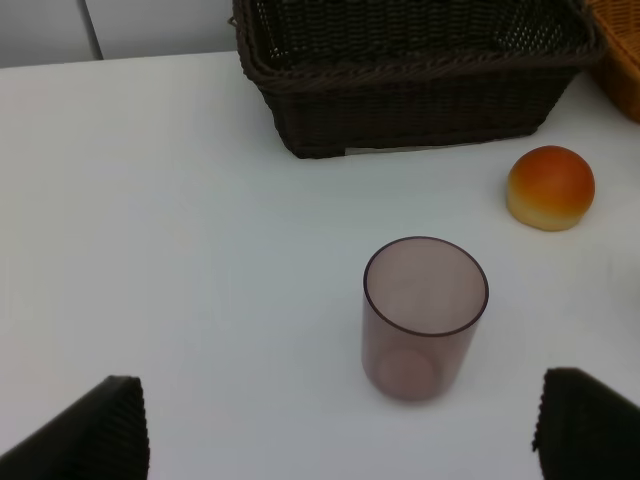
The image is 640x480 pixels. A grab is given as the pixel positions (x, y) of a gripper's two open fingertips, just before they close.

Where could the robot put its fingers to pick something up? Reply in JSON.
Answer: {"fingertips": [[345, 291], [497, 328]]}

